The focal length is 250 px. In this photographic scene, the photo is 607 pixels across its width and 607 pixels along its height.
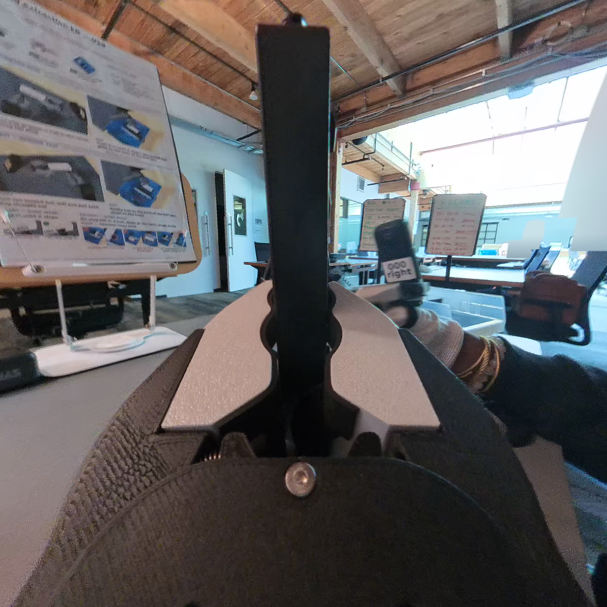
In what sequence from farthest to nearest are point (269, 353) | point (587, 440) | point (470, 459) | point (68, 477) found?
point (587, 440) → point (68, 477) → point (269, 353) → point (470, 459)

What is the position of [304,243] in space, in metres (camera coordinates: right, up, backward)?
(0.000, 0.020, -0.086)

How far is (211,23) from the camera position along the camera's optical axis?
8.970 feet

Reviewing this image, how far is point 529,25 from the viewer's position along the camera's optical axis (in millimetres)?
2895

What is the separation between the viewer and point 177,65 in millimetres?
3643

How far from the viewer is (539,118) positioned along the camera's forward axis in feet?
13.682

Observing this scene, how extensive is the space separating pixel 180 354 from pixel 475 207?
5.404ft

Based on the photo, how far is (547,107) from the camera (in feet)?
12.816

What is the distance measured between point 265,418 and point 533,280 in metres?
2.185

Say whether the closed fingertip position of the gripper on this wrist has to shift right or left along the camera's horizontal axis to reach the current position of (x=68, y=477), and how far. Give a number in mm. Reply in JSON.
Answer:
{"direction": "left", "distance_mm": 201}

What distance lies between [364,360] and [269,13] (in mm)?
4283

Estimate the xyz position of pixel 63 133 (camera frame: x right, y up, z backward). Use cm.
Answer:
(-40.0, 28.2, -42.4)

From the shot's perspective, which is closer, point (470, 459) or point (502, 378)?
point (470, 459)

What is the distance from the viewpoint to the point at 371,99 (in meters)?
4.188

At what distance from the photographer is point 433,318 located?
0.304 m

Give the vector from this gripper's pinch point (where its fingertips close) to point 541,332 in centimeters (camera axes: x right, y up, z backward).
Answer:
(157.8, -19.9, -154.2)

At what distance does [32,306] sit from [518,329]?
10.037 ft

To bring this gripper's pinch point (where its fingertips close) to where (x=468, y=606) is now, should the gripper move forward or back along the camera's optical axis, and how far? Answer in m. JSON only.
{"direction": "back", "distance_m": 0.108}

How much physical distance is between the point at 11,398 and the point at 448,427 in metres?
0.500

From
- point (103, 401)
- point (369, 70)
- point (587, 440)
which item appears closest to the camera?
point (587, 440)

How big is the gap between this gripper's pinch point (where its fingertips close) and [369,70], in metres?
4.991

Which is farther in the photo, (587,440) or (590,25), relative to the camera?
(590,25)

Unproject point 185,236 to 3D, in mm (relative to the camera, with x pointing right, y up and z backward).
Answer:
(-257, 145, -554)

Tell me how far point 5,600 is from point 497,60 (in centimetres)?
511.0

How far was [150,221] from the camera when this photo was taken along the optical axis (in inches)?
19.93

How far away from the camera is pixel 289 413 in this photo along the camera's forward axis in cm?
10.8

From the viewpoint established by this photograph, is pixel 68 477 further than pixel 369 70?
No
